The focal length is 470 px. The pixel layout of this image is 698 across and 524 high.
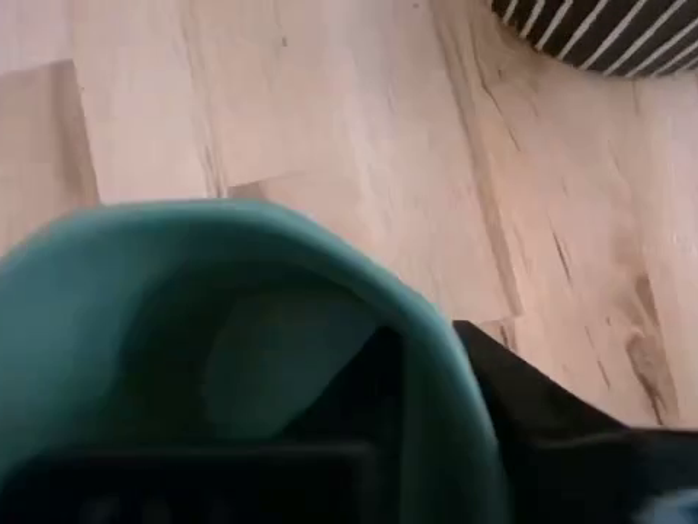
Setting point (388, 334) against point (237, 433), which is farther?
point (237, 433)

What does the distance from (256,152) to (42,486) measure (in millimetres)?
139

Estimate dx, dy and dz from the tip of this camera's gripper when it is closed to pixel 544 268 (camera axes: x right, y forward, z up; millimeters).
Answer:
(47, 46, 17)

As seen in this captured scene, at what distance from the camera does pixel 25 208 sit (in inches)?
6.73

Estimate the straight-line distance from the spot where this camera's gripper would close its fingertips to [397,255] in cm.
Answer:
5.5

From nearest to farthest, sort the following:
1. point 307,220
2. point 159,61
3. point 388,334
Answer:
point 388,334 → point 307,220 → point 159,61

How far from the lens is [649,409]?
0.489ft

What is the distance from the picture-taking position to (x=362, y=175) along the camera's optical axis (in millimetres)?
161

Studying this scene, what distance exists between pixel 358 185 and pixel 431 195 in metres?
0.025

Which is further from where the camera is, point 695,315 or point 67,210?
point 67,210

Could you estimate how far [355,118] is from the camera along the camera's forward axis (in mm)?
162

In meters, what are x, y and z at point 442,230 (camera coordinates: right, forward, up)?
(0.032, 0.158, 0.011)

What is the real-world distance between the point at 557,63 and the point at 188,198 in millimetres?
135

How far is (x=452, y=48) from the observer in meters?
0.160

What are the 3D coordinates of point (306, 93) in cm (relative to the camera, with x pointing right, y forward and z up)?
(-1.4, 16.4, 5.8)

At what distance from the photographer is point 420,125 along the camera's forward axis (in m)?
0.160

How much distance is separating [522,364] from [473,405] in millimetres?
12

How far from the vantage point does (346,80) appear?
163 millimetres

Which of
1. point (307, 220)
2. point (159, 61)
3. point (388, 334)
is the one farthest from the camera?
point (159, 61)

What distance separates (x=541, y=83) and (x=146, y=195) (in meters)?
0.141

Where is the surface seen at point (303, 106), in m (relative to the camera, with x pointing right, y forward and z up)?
(-0.015, 0.164, 0.053)

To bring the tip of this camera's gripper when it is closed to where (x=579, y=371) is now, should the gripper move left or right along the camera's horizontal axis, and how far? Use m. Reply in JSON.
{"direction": "right", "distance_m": 0.058}

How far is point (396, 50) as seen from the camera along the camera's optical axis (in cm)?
16.1

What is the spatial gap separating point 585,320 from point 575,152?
0.188ft

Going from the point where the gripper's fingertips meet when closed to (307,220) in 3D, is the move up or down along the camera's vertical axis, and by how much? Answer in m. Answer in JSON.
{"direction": "up", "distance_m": 0.032}

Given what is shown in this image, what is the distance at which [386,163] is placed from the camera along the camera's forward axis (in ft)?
0.526
